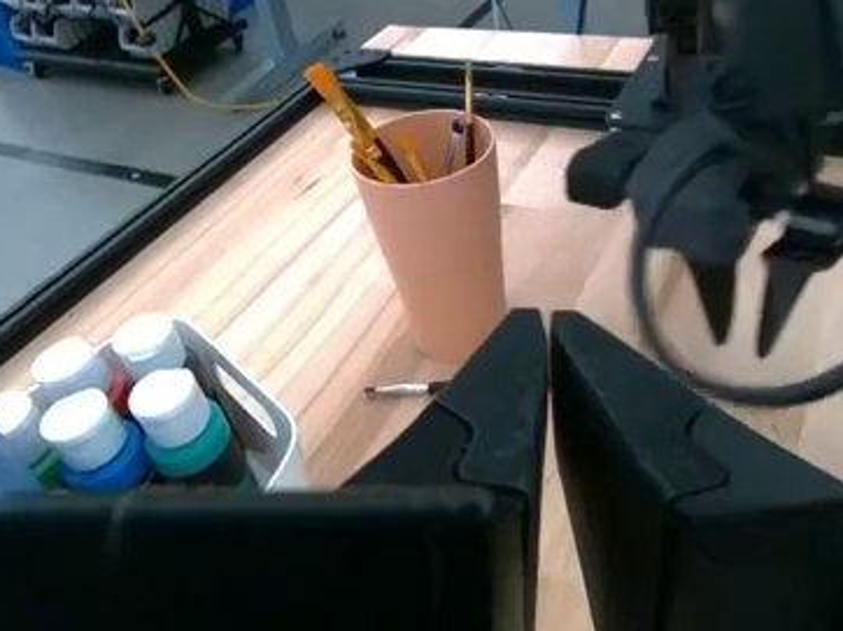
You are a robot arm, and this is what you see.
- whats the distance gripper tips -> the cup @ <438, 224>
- Around 27 cm
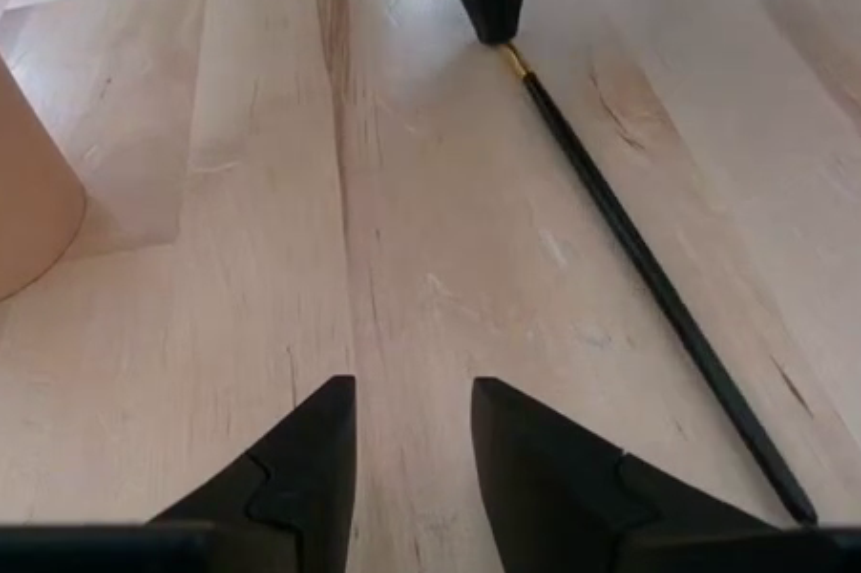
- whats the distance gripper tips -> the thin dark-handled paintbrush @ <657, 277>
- Around 7 cm
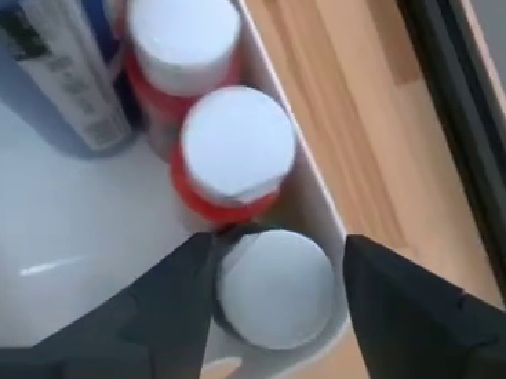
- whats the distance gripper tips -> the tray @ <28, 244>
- Around 13 cm
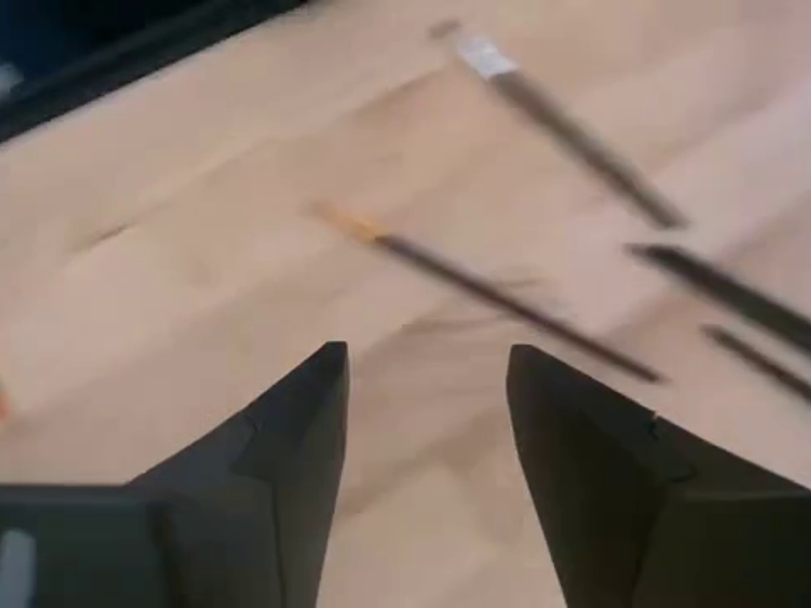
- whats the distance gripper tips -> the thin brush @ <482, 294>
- Around 13 cm
